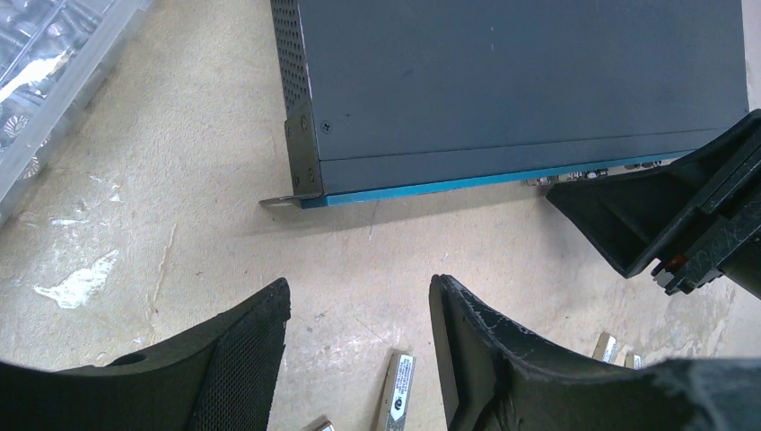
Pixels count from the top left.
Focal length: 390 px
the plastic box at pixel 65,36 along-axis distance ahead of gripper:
7.9 cm
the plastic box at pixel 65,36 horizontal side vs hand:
left
